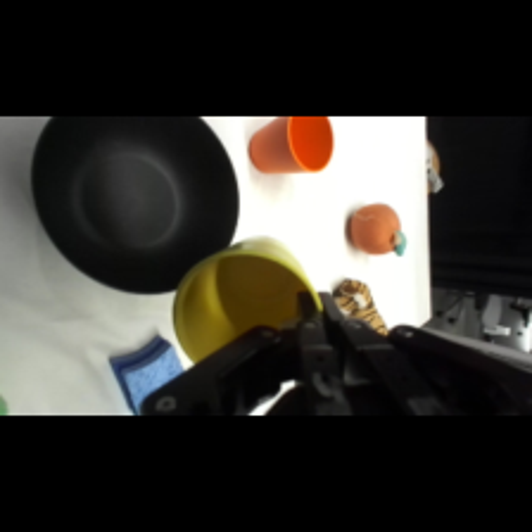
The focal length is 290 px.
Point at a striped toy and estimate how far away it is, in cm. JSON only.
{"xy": [357, 302], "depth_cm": 48.8}
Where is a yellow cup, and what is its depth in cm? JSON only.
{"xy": [241, 298], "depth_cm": 20.3}
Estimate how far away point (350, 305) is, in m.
0.495
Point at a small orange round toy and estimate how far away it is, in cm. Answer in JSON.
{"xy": [376, 226], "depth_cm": 48.0}
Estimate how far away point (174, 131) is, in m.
0.278
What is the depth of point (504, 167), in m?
1.007
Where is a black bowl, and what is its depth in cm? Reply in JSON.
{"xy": [134, 200], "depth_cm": 29.5}
